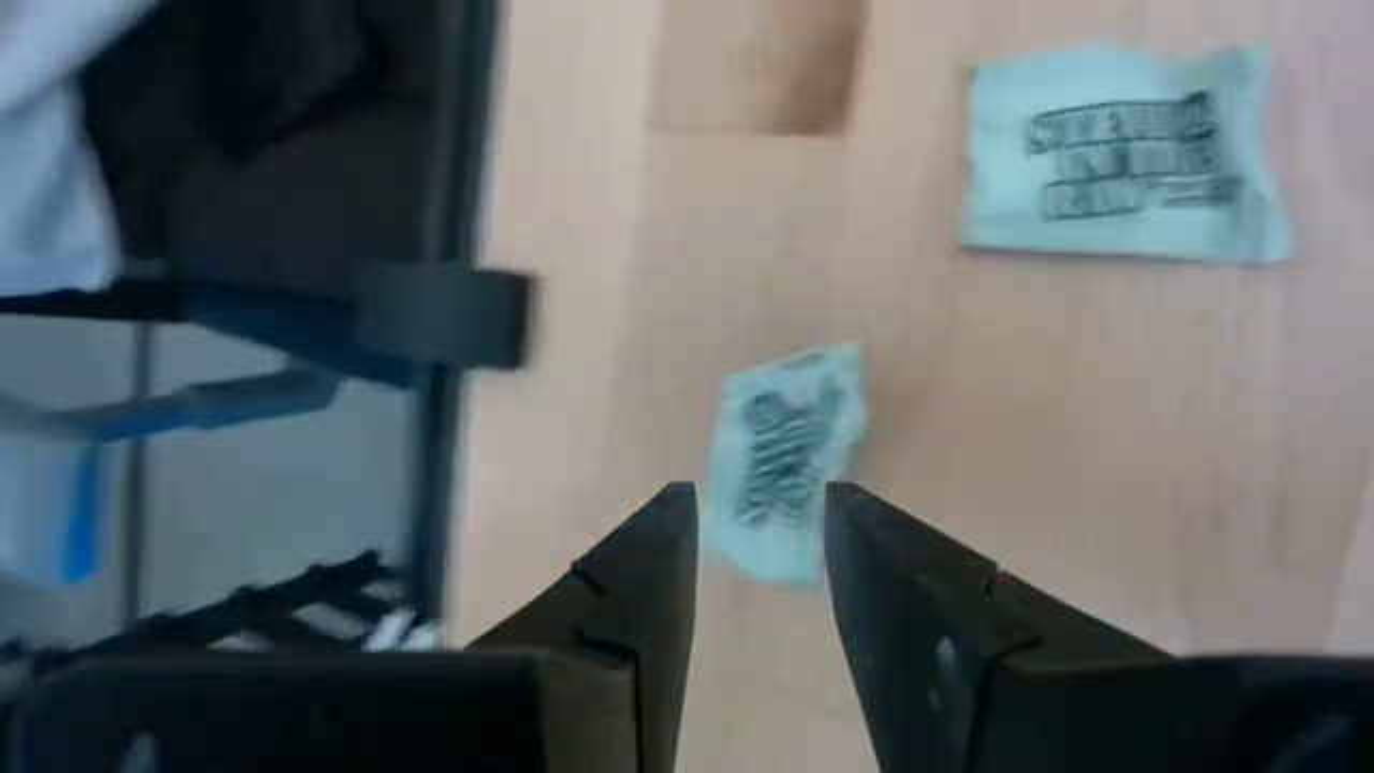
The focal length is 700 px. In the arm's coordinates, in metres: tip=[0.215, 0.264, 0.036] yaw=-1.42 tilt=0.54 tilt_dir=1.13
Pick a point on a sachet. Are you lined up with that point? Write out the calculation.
Sachet: at (784, 464)
Spot straight below the gripper: (825, 471)
Error right in the picture ≈ -0.009 m
Error up in the picture ≈ 0.000 m
Picture right, in the arm's axes = (cos(yaw), sin(yaw)) = (cos(-1.42), sin(-1.42)) = (0.150, -0.989)
Picture up, in the arm's axes = (-sin(yaw), cos(yaw)) = (0.989, 0.150)
Move = error right × picture right + error up × picture up = -0.009 × (0.150, -0.989) + 0.000 × (0.989, 0.150) = (-0.001, 0.009) m
New position = tip + move = (0.215, 0.264) + (-0.001, 0.009) = (0.214, 0.273) m
Distance to move = √((-0.001)² + 0.009²) = 0.009 m
Lined up (within 0.02 m)? 0.009 < 0.02, so yes
